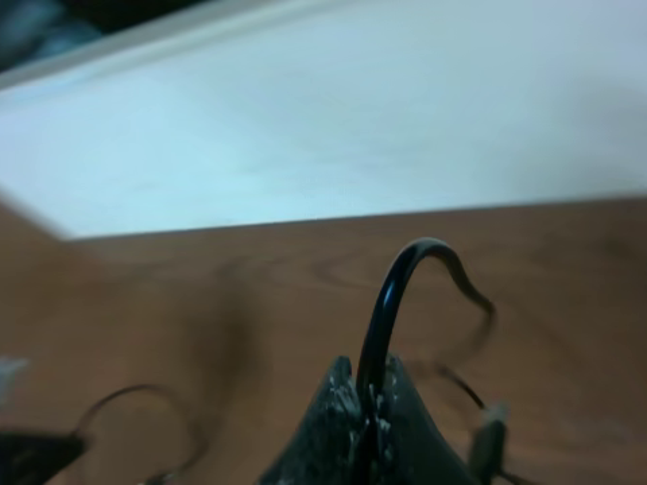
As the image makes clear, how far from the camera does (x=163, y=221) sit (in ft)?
3.005

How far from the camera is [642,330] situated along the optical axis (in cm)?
47.6

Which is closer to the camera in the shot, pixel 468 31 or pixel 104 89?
pixel 468 31

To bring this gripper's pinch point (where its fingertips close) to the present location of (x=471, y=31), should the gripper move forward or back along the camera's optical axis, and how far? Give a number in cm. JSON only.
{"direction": "forward", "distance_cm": 33.9}

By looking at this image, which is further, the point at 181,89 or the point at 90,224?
the point at 90,224

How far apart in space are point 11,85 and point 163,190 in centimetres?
26.1

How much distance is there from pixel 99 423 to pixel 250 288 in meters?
0.330

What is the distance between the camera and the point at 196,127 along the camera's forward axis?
0.649 metres

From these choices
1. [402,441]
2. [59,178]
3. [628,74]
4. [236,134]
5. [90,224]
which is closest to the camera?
[402,441]

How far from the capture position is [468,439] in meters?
0.496

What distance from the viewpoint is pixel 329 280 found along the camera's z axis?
2.332 ft

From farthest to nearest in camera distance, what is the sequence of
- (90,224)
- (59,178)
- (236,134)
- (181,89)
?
(90,224) > (59,178) > (236,134) > (181,89)

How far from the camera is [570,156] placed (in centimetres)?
53.2

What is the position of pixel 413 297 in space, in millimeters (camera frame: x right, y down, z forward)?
(131, 79, 629)

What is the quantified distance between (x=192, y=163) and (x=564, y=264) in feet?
1.901

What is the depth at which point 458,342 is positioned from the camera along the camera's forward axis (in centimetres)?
56.3

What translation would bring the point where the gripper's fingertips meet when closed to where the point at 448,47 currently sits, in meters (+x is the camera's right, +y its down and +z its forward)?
(0.126, -0.242, 0.360)

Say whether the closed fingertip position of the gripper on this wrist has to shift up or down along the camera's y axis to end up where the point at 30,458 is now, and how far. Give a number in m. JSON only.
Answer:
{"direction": "down", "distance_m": 0.157}

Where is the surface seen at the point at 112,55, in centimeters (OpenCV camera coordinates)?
(-26.2, -23.3, 56.2)

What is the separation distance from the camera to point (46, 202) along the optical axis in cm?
96.3

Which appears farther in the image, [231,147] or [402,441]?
[231,147]

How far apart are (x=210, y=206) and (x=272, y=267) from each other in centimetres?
16.9

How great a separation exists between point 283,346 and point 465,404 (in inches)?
11.21

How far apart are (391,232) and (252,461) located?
392 mm

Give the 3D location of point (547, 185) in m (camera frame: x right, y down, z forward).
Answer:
(0.311, -0.079, 0.581)

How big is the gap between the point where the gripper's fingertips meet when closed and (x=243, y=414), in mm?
603

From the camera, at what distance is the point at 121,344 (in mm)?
838
